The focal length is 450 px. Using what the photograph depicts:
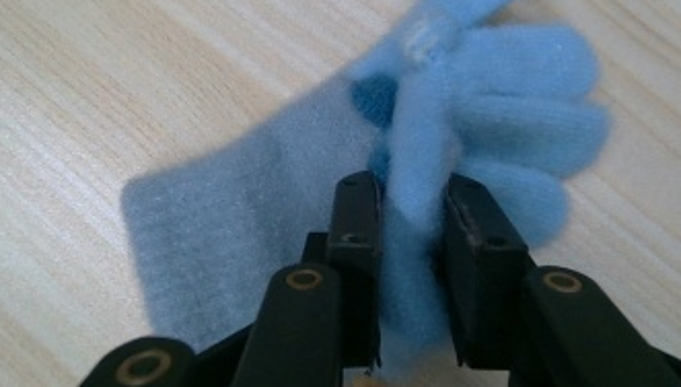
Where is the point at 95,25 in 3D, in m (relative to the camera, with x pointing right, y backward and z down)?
(-0.064, -0.118, -0.044)

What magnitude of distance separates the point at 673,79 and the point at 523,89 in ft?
0.193

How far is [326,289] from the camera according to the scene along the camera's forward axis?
0.062m

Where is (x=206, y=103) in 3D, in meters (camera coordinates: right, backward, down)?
(-0.034, -0.116, -0.023)

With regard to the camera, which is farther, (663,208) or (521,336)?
(663,208)

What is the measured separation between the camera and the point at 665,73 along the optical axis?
114 millimetres

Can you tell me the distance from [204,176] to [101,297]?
48 millimetres

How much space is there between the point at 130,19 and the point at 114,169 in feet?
0.131

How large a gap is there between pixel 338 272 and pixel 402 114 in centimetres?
3.3

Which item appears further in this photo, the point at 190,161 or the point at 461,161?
the point at 190,161

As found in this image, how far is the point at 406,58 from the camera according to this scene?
0.087 meters

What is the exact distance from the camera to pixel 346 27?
11.7 cm

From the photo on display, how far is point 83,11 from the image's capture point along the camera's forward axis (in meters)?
0.119

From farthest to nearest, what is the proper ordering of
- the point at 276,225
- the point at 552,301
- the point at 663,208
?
1. the point at 663,208
2. the point at 276,225
3. the point at 552,301

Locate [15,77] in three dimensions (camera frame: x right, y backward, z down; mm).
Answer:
(-84, -117, -30)

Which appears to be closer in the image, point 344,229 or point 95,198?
point 344,229

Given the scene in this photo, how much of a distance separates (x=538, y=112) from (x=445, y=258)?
0.116ft

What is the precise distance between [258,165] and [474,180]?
4.2cm

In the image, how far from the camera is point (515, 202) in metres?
0.090

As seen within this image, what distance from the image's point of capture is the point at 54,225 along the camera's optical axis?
0.374ft

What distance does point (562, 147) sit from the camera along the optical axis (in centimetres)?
9.0

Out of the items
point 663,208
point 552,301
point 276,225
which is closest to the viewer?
point 552,301

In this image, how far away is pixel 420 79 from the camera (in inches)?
3.31
